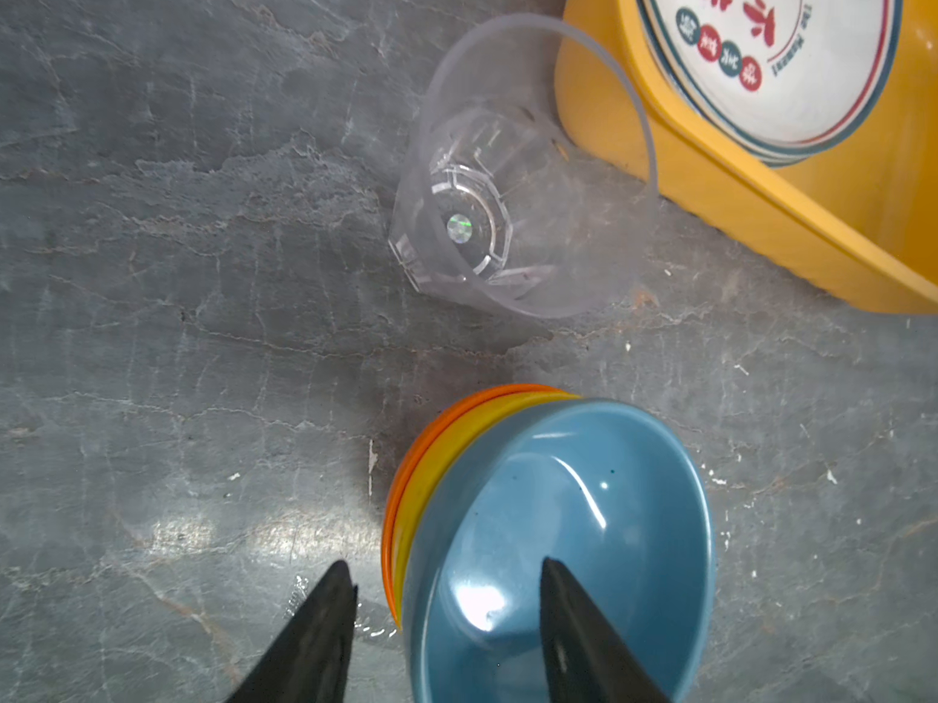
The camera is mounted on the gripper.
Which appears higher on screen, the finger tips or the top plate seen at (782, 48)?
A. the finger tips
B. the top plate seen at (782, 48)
B. the top plate seen at (782, 48)
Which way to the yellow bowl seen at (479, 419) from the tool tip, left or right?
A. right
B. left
A. right
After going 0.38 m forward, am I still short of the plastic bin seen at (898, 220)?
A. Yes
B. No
B. No
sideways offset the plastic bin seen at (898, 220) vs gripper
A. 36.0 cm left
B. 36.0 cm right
B. 36.0 cm right
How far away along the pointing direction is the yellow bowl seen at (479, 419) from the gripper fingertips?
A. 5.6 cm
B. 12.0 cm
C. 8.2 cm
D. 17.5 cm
A. 5.6 cm
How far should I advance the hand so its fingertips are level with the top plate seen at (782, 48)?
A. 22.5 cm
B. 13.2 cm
A. 22.5 cm
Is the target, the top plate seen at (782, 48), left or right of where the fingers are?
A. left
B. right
B. right
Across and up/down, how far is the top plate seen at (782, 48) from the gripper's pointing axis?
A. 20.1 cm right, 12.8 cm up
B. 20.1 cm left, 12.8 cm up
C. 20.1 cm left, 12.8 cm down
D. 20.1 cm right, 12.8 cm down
A. 20.1 cm right, 12.8 cm up
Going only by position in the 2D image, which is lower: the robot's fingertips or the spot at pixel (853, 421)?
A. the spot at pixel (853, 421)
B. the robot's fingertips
B. the robot's fingertips
